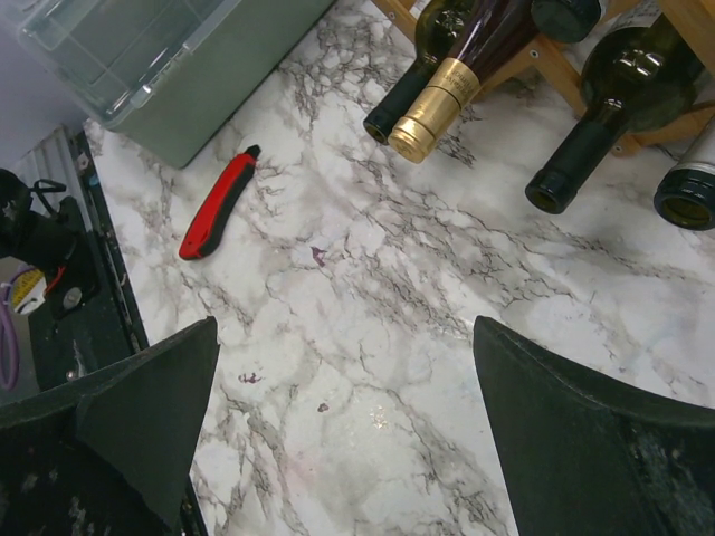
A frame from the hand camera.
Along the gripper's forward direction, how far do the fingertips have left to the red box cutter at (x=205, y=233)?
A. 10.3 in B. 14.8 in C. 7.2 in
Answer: A
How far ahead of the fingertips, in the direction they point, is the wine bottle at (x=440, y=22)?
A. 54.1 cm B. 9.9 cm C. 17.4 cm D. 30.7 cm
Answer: D
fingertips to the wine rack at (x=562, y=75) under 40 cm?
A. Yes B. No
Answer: A
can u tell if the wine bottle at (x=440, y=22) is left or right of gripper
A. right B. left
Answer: A
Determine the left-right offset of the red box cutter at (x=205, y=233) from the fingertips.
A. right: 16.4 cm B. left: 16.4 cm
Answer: B
